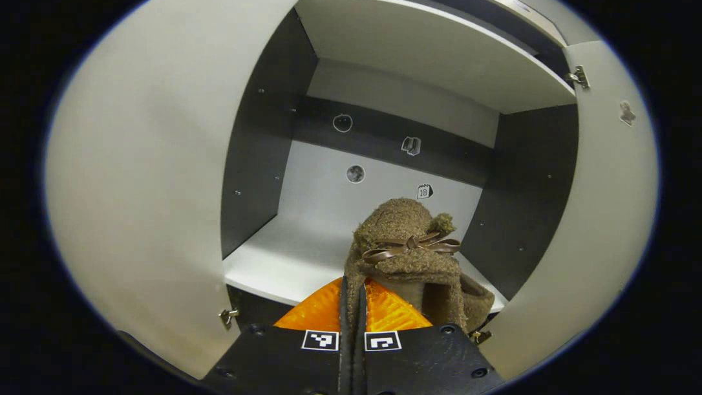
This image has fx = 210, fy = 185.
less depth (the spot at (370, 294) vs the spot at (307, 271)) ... the spot at (370, 294)
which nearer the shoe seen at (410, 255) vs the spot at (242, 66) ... the shoe seen at (410, 255)
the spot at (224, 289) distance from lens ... 24 cm
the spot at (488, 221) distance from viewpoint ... 41 cm
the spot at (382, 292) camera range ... 12 cm
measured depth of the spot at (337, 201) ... 50 cm
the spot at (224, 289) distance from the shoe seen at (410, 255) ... 29 cm
